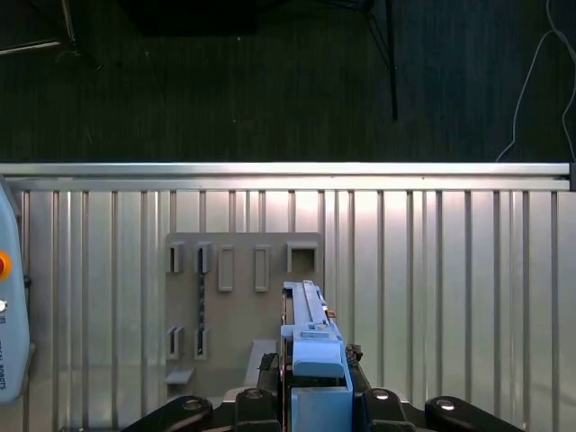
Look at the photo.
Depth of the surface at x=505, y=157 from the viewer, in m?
Looks like 1.312 m.
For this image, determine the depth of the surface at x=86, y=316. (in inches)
It's about 18.6 in away.
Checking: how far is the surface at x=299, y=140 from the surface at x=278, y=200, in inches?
Roughly 33.8 in in a straight line.
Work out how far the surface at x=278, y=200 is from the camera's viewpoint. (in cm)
That's 47.6 cm.
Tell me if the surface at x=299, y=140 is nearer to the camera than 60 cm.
nope
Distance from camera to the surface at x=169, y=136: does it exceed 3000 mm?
nope
